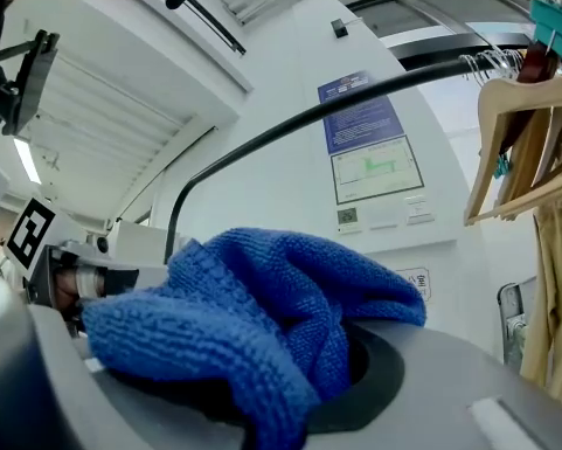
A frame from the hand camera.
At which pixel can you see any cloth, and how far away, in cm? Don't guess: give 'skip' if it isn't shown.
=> x=269, y=295, 8.1 centimeters
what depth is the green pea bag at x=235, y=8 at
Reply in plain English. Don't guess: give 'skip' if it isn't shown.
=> skip
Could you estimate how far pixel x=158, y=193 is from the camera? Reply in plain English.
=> The photo places pixel x=158, y=193 at a depth of 181.9 centimeters.
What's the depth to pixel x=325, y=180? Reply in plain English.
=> The distance from the camera to pixel x=325, y=180 is 64.3 centimeters.
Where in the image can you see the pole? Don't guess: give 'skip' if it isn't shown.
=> x=313, y=117
